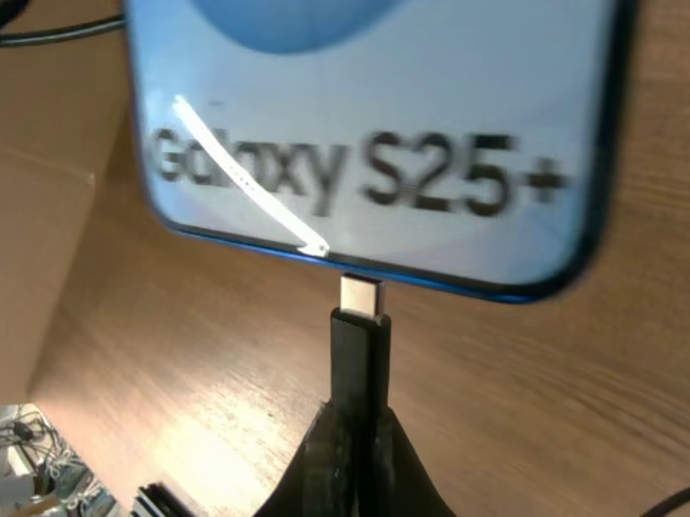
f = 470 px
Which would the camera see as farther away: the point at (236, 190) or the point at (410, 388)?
the point at (410, 388)
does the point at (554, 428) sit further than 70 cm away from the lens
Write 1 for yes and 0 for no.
0
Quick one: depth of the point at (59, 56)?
about 70.7 cm
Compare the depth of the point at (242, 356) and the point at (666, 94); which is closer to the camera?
the point at (666, 94)
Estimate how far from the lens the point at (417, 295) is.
about 44.4 cm
